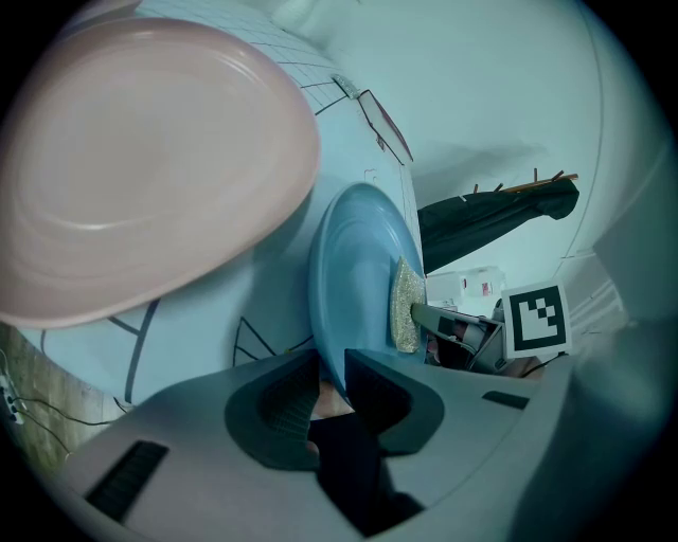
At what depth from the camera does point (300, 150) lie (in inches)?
3.92

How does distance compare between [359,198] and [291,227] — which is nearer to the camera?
[291,227]

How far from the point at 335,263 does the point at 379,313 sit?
0.09 metres

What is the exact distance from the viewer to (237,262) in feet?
0.27

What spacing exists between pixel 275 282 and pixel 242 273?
0.87 inches

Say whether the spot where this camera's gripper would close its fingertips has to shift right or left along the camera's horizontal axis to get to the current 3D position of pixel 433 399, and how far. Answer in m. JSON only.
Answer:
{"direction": "right", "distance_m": 0.027}

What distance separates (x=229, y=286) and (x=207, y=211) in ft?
0.14

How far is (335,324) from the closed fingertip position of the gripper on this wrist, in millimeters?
20

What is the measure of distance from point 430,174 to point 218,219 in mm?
1088

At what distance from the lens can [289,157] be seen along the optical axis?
99 mm

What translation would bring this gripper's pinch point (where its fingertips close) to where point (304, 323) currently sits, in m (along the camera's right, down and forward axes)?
(-0.030, -0.017, -0.001)

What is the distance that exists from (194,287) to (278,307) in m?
0.05

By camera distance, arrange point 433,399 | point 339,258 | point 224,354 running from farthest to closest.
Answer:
point 339,258, point 224,354, point 433,399

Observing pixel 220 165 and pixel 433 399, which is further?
pixel 220 165

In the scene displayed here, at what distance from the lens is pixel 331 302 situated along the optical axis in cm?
12.4

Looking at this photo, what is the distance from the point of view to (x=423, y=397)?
4.6 centimetres

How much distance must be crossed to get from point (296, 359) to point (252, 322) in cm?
3.3

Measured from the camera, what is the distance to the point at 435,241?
0.73 meters

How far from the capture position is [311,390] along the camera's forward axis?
0.313ft

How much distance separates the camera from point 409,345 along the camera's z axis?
0.20 m

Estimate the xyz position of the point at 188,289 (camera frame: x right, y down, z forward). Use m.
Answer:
(-0.071, 0.008, 0.061)

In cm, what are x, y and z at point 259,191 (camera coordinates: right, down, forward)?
(-4.5, -4.8, 8.4)

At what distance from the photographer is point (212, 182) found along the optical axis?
7.0cm

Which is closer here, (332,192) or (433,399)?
(433,399)

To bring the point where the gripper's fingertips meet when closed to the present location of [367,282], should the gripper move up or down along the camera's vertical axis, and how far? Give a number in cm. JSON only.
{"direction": "up", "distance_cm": 4.3}

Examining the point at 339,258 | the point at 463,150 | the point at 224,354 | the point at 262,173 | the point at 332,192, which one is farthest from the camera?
the point at 463,150

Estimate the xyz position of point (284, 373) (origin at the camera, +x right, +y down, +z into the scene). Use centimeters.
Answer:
(-2.5, 4.9, 6.8)
